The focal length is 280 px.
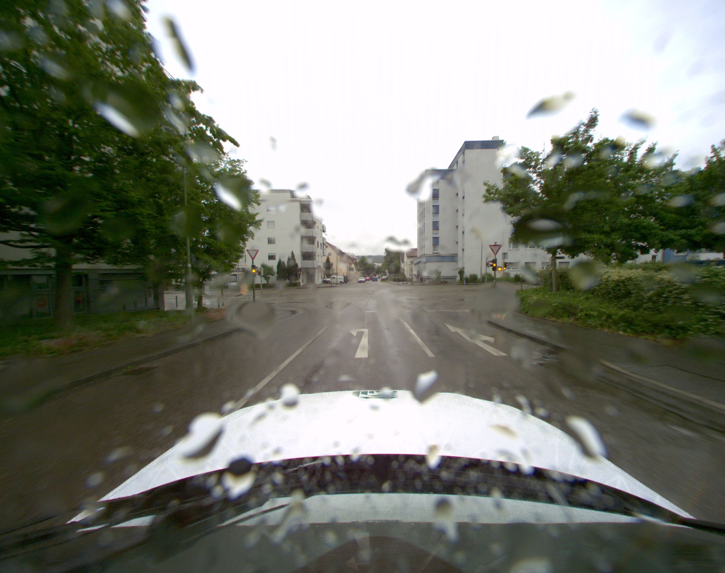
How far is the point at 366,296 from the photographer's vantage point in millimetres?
27942

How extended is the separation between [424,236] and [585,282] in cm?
4278

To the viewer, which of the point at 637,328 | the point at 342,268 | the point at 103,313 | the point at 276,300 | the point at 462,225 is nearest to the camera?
the point at 637,328

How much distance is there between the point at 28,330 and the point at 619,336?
14.8 meters

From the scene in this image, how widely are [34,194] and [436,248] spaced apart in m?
47.9

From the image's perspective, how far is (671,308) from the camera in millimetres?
6209

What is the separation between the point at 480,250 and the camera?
43233mm

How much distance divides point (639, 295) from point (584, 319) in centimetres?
143

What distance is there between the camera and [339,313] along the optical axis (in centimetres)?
1532

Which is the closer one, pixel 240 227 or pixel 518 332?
pixel 518 332

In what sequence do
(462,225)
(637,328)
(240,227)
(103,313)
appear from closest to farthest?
(637,328) < (103,313) < (240,227) < (462,225)

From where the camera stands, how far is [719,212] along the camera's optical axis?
57.5 ft

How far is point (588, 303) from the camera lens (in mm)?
8431

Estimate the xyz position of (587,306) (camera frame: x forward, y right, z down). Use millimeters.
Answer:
(8159, 6768, 589)

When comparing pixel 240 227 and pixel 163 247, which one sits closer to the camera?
pixel 163 247

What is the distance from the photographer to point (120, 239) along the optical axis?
8239 millimetres

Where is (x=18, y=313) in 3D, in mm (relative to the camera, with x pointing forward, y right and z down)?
(10737, -12701, 1007)

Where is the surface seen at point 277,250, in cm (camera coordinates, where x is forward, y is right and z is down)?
(4834, -1452, -613)

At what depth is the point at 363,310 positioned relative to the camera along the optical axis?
53.2 ft

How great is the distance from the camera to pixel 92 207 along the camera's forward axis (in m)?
6.60

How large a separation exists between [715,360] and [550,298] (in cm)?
552

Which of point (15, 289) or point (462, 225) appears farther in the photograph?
point (462, 225)

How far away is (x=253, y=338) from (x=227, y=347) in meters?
1.25
